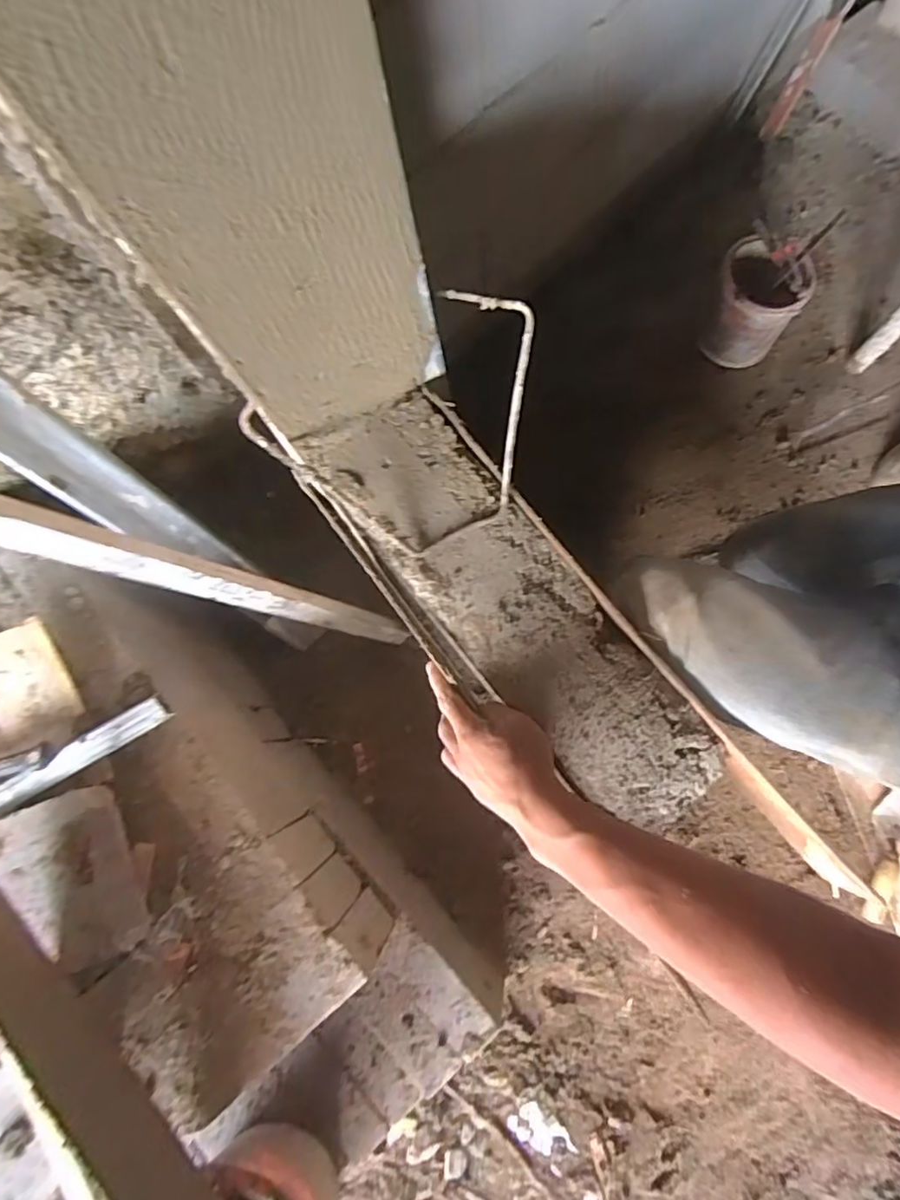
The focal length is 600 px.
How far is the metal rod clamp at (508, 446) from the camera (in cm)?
56.2
